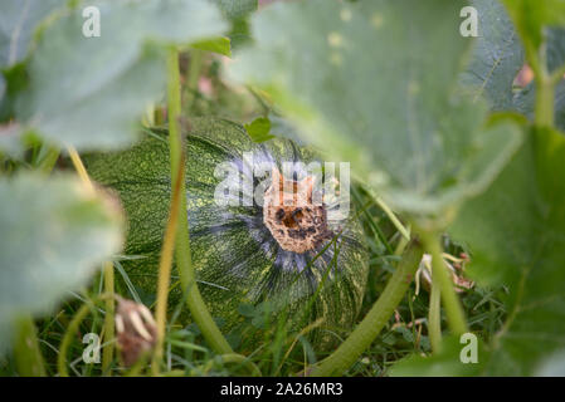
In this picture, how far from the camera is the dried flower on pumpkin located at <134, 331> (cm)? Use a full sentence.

The z-distance from the camera to the dried flower on pumpkin located at <134, 331> is 65.2 cm.

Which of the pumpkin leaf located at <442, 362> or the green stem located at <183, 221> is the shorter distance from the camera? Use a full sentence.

Comparing how far the pumpkin leaf located at <442, 362> and the green stem located at <183, 221> are from the camera, the nearer is the pumpkin leaf.

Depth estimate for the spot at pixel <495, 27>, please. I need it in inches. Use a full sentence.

Relative to the camera, the spot at pixel <495, 27> sits at a depth of 35.3 in.

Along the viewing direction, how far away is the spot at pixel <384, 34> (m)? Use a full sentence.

The spot at pixel <384, 34> appears at a camera distance of 0.621 m.

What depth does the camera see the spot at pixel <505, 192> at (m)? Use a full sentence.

Relative to the camera, the spot at pixel <505, 192> sits at a depth of 0.648 m.

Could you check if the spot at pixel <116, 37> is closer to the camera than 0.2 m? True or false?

false

